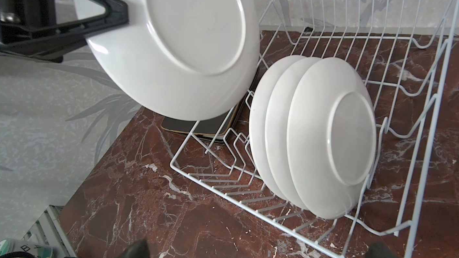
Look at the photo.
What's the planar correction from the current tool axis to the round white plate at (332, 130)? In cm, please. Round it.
Shift 9 centimeters right and 3 centimeters down.
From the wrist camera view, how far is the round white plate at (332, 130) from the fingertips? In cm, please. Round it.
Around 18 centimeters, I'd say.
